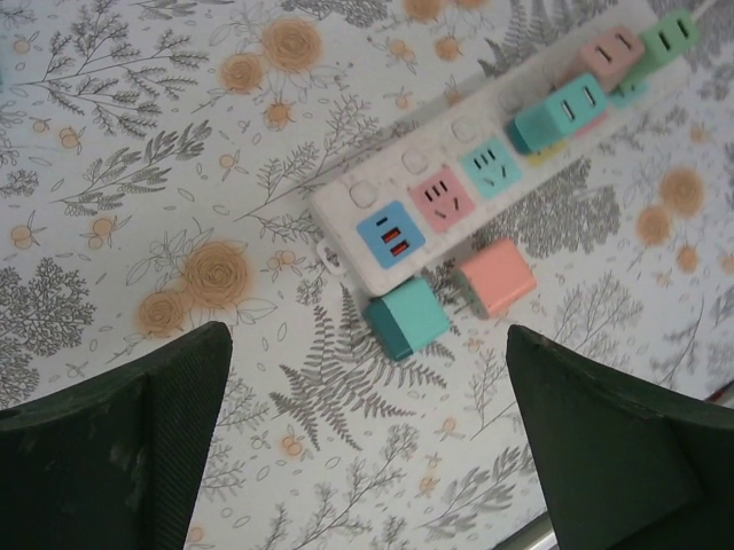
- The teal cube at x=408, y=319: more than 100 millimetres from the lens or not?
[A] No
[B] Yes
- B
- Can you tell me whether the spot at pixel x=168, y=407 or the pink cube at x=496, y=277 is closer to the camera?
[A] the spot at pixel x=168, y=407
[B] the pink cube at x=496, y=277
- A
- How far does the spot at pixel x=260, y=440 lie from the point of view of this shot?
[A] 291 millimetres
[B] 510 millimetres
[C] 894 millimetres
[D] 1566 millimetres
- A
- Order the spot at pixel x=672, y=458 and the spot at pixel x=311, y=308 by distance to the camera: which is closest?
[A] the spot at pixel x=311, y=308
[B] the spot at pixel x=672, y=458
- B
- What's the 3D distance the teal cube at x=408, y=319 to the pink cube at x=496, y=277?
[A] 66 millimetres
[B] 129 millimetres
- A
